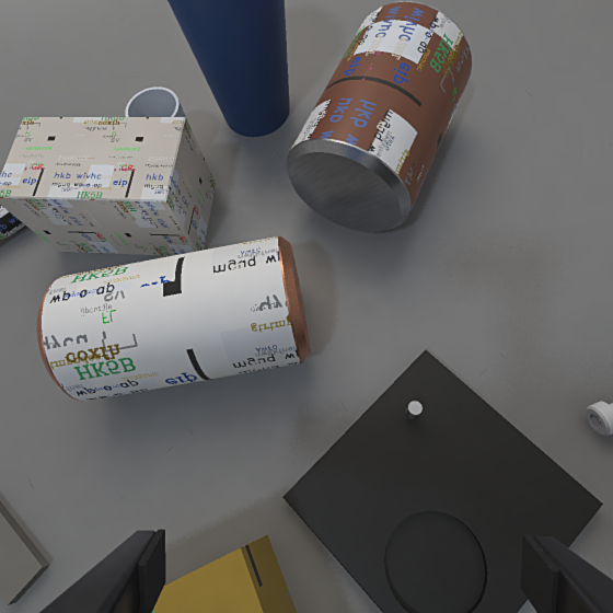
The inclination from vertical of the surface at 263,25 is 5 deg.
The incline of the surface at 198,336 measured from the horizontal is 39 deg.
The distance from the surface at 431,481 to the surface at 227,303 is 0.13 m.
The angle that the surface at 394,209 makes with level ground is 90 deg.
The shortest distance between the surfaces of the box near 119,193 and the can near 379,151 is 0.05 m.
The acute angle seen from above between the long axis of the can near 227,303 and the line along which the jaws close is 10 deg.
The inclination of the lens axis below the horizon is 68 deg.
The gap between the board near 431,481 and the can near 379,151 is 0.07 m.
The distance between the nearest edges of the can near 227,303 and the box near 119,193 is 0.02 m.
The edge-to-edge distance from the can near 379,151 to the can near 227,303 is 0.04 m.
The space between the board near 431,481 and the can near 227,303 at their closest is 0.04 m.
